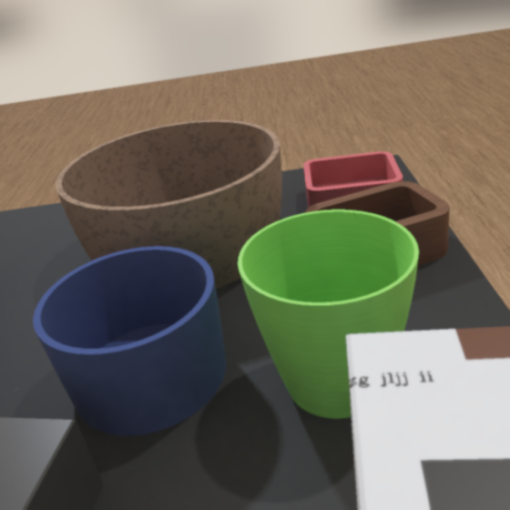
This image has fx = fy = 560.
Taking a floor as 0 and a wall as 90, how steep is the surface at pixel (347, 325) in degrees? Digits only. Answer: 83
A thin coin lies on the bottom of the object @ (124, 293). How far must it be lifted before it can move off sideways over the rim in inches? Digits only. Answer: 1.9
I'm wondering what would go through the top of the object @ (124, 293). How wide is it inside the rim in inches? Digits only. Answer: 3.1
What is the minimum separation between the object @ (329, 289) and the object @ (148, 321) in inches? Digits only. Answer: 0.8
